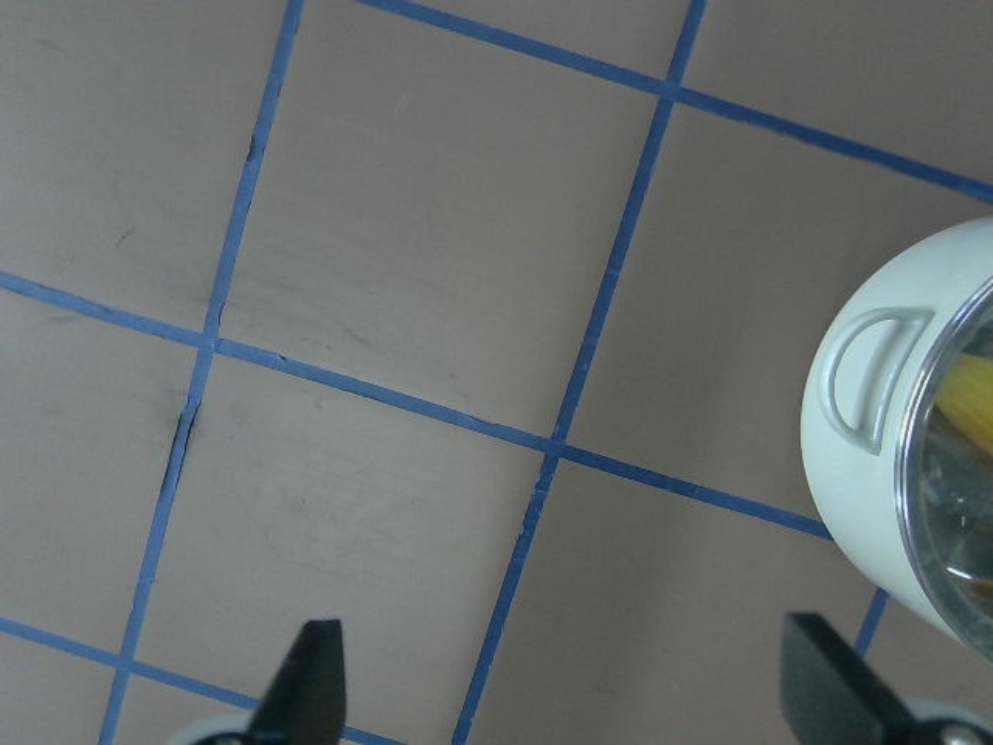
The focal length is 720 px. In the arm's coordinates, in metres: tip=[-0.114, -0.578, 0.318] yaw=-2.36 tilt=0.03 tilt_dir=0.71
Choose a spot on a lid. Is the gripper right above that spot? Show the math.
Lid: at (947, 449)
Going straight down, the gripper lands at: (534, 412)
Offset right in the image ~ 0.245 m
Offset up in the image ~ -0.016 m
Image right, in the arm's axes = (cos(yaw), sin(yaw)) = (cos(-2.36), sin(-2.36)) = (-0.710, -0.704)
Image up, in the arm's axes = (-sin(yaw), cos(yaw)) = (0.704, -0.710)
Move = offset right * image right + offset up * image up = 0.245 * (-0.710, -0.704) + (-0.016) * (0.704, -0.710) = (-0.185, -0.161) m
New position = tip + move = (-0.114, -0.578) + (-0.185, -0.161) = (-0.299, -0.739) m
Length of the move = sqrt((-0.185)**2 + (-0.161)**2) = 0.245 m
Lined up (within 0.02 m)? 0.245 >= 0.02, so no
